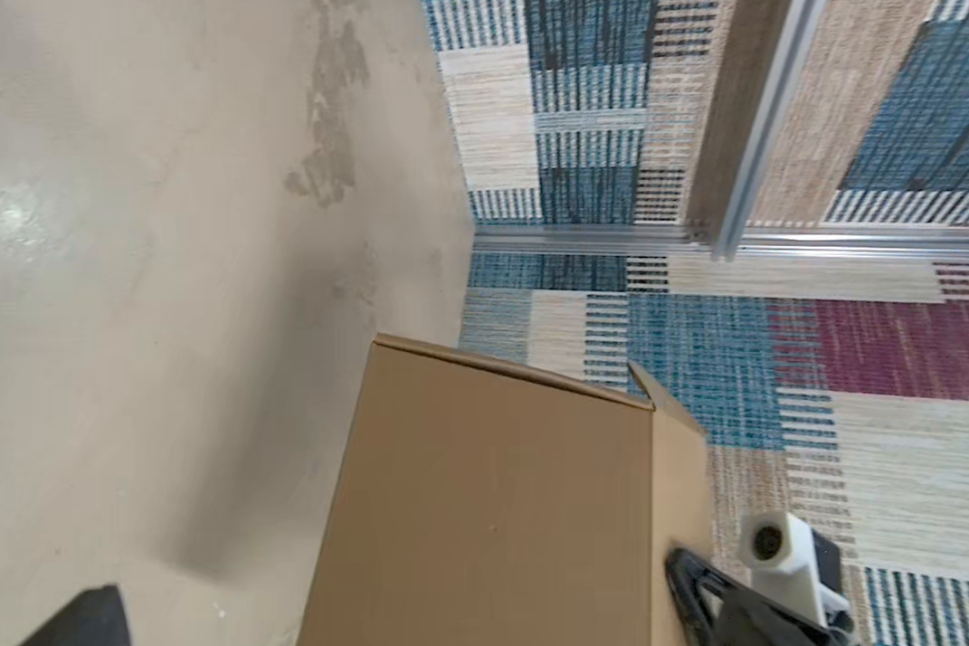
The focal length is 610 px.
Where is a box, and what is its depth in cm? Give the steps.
Pixel: (525, 484)
Endpoints: (329, 522), (674, 609)
Apparent size = √((674 - 329)² + (609 - 522)²) = 356 px
Physical size ≈ 16.0 cm
Depth = focal length × physical size / apparent size = 610 × 16.0 / 356 = 27.4 cm
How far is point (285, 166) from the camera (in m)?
0.380
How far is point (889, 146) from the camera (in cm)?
73.6
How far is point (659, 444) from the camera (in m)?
0.304
